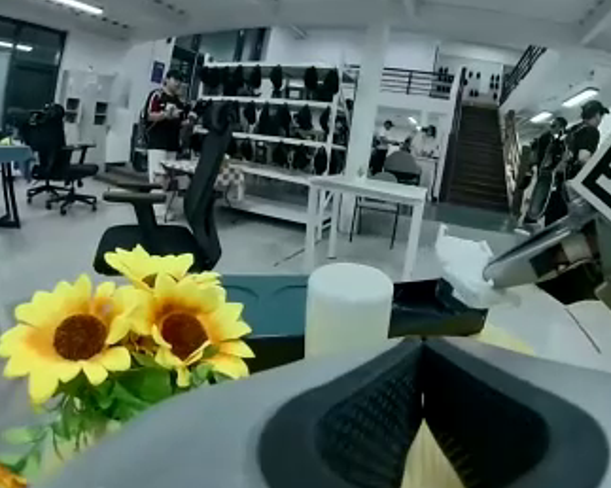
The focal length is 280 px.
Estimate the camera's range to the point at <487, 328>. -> 0.41m
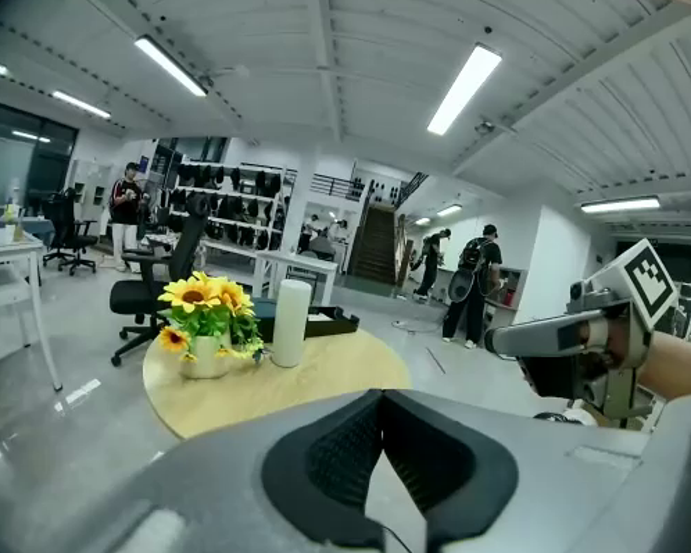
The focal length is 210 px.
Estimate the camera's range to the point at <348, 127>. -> 3.00m
